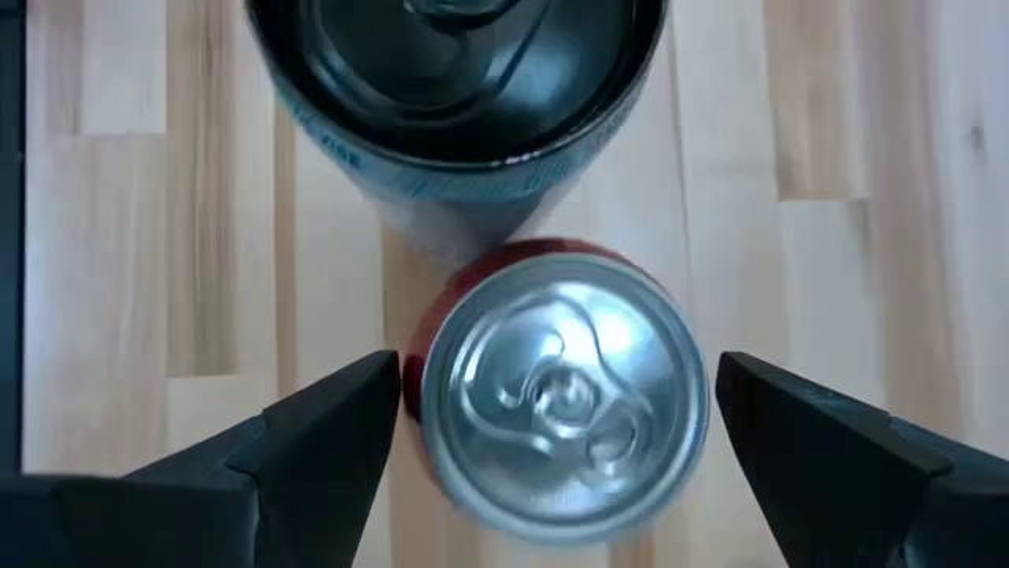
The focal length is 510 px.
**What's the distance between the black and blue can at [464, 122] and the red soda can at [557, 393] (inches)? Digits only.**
2.0

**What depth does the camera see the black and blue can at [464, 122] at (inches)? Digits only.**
2.8

